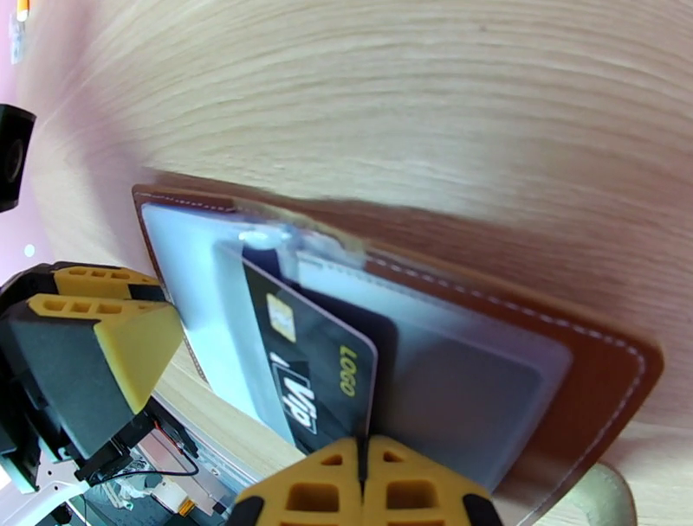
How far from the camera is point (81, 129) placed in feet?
0.452

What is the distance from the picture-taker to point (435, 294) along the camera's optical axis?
6.6cm

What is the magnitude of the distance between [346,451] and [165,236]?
0.290 feet

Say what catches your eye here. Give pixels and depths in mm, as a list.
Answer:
- card holder [606,356]: 54 mm
- black credit card [308,363]: 90 mm

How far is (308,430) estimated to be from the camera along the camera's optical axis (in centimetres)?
10.8

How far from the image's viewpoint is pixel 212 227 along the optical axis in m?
0.092

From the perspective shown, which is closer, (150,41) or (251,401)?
(150,41)

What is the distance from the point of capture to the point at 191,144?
91mm

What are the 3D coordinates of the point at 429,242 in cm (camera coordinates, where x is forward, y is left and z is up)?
(6.8, -1.3, 0.5)

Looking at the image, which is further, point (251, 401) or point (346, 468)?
point (251, 401)

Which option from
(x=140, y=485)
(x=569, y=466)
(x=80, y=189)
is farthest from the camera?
(x=140, y=485)

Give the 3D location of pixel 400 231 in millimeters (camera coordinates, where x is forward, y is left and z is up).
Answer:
(70, -8, 8)

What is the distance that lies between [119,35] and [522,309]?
153 millimetres

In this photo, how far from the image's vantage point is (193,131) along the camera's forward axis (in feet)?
0.290

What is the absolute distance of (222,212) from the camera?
0.306ft

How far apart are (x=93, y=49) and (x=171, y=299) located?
0.401 feet

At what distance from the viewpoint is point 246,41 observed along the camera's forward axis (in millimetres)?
65

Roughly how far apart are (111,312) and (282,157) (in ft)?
0.285
